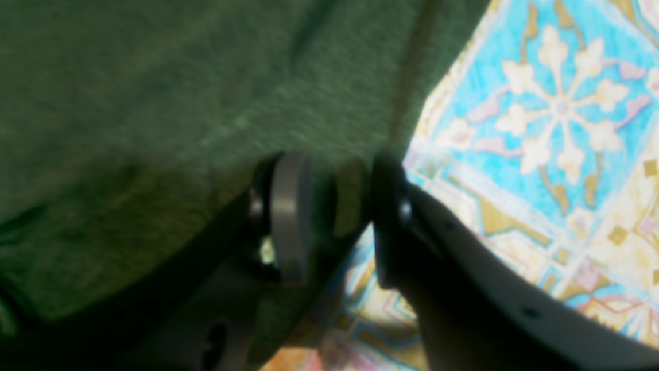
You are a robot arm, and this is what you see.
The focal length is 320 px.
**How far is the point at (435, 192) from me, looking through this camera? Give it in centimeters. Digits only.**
13.4

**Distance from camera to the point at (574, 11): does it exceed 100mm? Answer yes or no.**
Yes

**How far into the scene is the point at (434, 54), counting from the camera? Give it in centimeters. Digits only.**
11.5

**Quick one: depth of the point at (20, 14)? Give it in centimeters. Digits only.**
10.9

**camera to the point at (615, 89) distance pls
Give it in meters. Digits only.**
0.135

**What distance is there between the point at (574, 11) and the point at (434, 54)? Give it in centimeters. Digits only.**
7.2

